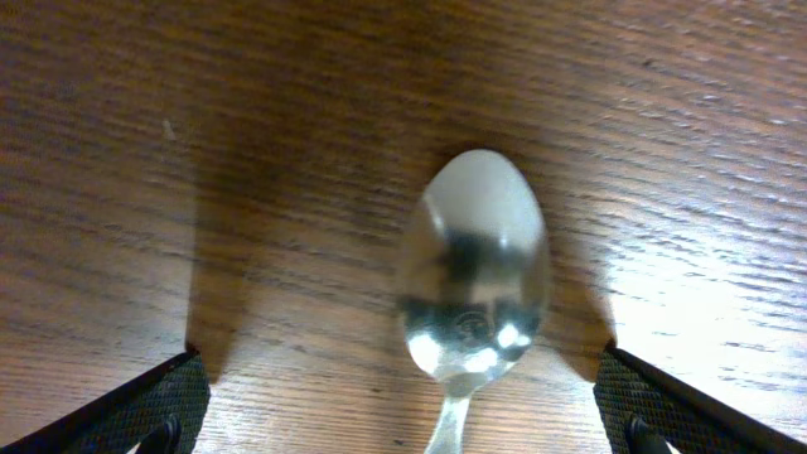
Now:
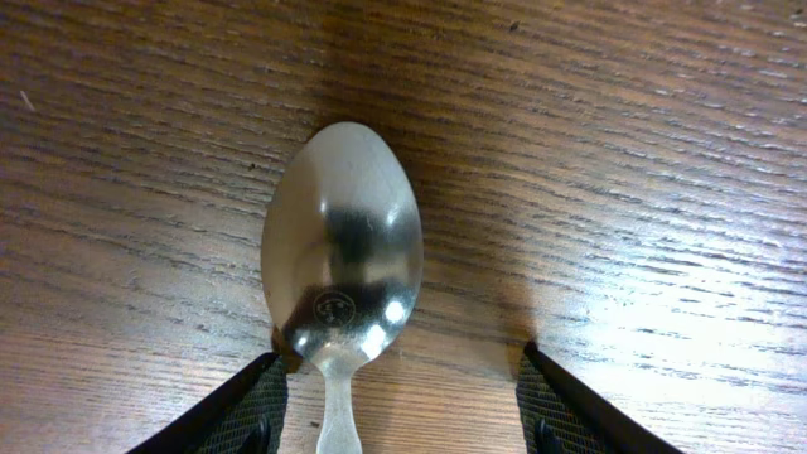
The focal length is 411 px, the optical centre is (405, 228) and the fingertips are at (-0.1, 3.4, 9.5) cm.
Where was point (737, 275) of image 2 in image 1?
out of view
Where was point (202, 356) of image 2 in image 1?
[295, 376]
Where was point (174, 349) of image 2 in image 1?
[267, 370]
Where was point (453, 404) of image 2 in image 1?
[537, 419]
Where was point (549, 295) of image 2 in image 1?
[643, 311]
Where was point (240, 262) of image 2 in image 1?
[351, 284]
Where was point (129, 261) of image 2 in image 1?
[238, 284]
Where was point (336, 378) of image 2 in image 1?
[454, 397]
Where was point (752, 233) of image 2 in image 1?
out of view
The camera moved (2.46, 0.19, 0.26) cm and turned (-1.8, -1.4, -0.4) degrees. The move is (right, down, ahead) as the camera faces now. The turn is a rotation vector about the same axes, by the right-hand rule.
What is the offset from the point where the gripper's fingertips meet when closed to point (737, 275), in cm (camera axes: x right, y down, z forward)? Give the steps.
Same point in image 1: out of view, so can't triangulate
Depth ≈ 8.2 cm
Right of the camera = (x − centre x) × depth / focal length = (737 − 405) × 8.2 / 411 = 6.6 cm
Down from the camera = (y − centre y) × depth / focal length = (275 − 228) × 8.2 / 411 = 0.9 cm
From the fingertips = (right, down, depth) − fingertips = (6.6, 0.9, 8.2) − (-0.1, 3.4, 9.5) = (6.7, -2.5, -1.3) cm
Between the fingers? no
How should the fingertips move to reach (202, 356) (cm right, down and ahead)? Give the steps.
Same point in image 1: (295, 376)
Lens distortion: small
Corrected for the turn = (295, 376) rotated by (1.8, 1.4, 0.4) degrees = (306, 360)
Shift in x = 306 − 202 = 104 px
Pixels from centre = 306 − 405 = -99 px
Depth = (focal length × move right − pixels from centre × move ahead) / shift = (411 × 2.46 − (-99) × 0.26) / 104 = (1011.06 − (-25.74)) / 104 = 1036.8 / 104 = 10.0 cm
Right of the camera = (x − centre x) × depth / focal length = (202 − 405) × 10.0 / 411 = -4.9 cm
Down from the camera = (y − centre y) × depth / focal length = (356 − 228) × 10.0 / 411 = 3.1 cm
From the fingertips = (right, down, depth) − fingertips = (-4.9, 3.1, 10.0) − (-0.1, 3.4, 9.5) = (-4.8, -0.3, 0.5) cm
Between the fingers? maybe
